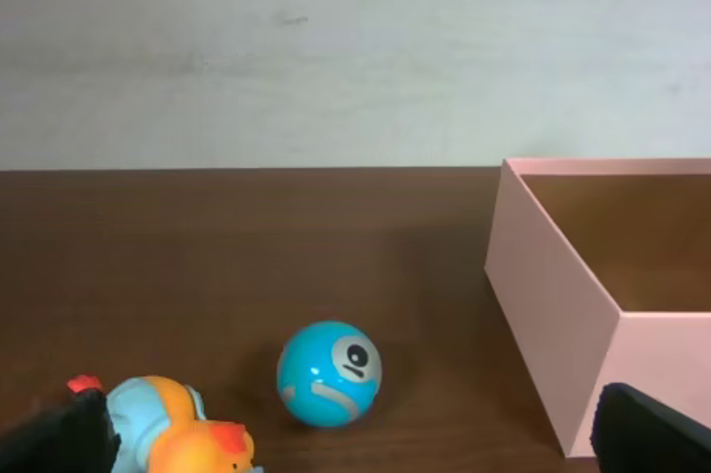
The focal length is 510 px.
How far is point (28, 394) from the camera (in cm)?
30.9
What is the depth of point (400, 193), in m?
0.562
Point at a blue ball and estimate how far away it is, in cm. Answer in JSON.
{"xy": [329, 363], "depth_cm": 26.1}
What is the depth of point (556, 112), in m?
0.602
